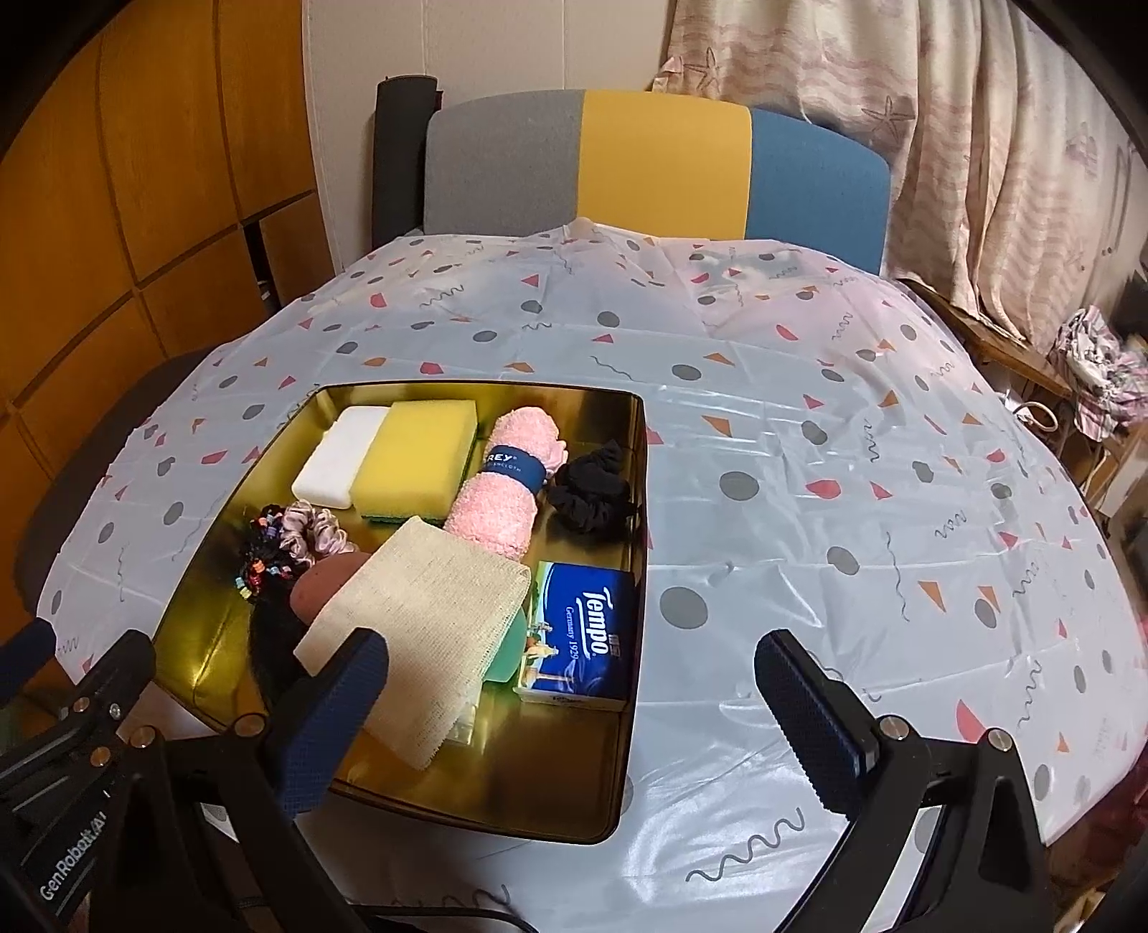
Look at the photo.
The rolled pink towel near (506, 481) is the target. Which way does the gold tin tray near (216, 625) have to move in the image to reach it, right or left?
right

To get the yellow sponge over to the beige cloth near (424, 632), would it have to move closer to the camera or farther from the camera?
closer

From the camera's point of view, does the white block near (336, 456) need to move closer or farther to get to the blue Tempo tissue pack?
closer

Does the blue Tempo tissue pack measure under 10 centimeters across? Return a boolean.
true

